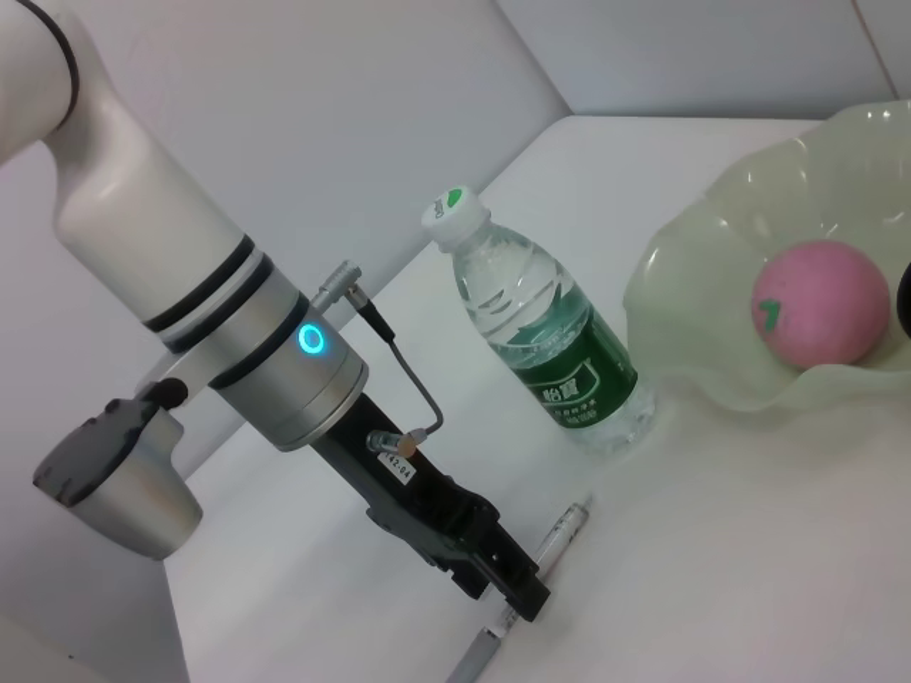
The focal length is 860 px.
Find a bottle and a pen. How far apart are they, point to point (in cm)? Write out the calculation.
Bottle: pixel (550, 349), depth ≈ 45.9 cm
Pen: pixel (558, 537), depth ≈ 47.1 cm
Gap across the image ≈ 10.3 cm
Depth gap = 47.1 − 45.9 = 1.2 cm
Distance = √(gap across the image² + depth gap²) = √(10.3² + 1.2²) = 10.4 cm
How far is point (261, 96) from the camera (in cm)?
80.3
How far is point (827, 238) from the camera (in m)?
0.510
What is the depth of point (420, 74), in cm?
86.1
